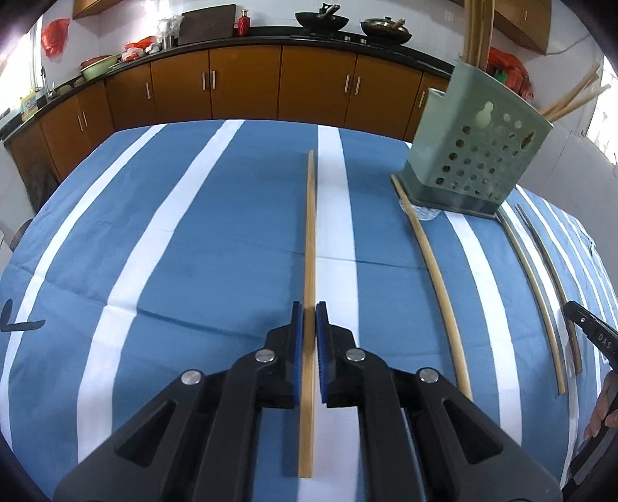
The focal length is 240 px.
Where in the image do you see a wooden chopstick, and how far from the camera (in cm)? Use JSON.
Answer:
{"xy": [309, 239], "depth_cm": 15.6}

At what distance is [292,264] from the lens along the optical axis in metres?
0.146

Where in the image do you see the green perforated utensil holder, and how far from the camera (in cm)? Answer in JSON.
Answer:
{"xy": [477, 155], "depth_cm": 15.5}

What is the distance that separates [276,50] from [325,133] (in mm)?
1005

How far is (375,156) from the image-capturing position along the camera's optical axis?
250mm

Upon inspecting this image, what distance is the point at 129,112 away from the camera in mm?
950

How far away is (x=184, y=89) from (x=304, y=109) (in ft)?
2.230

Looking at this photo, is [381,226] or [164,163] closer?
[381,226]

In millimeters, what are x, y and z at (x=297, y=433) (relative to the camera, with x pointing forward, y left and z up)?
(86, 5, -84)

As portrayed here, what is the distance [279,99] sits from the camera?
1.042 metres

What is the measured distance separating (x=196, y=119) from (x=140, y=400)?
1.416 m

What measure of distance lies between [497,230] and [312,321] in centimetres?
23.3

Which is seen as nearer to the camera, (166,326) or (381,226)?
(166,326)

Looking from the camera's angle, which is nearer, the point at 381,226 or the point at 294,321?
the point at 294,321

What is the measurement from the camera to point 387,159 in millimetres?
252

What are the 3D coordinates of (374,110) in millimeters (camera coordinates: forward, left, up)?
(1085, -355, 768)

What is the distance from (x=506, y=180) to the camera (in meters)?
0.171

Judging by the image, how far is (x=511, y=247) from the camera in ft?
0.618

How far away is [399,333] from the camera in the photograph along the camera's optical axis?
0.407 ft
